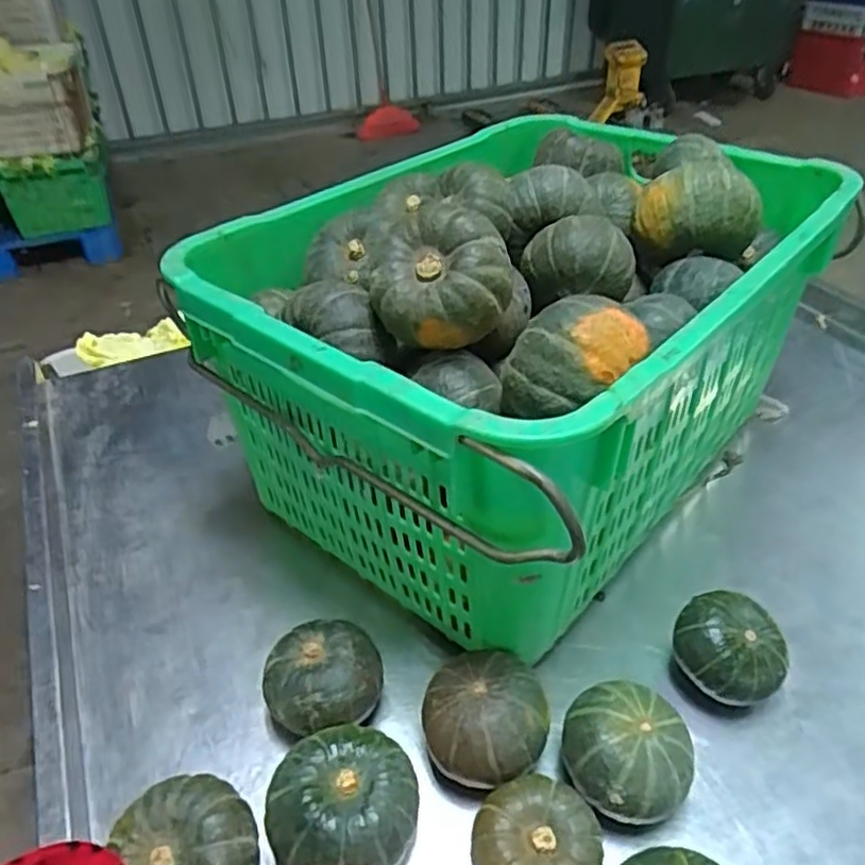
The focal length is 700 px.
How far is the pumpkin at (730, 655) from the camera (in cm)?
58.4
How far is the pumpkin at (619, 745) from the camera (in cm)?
51.2
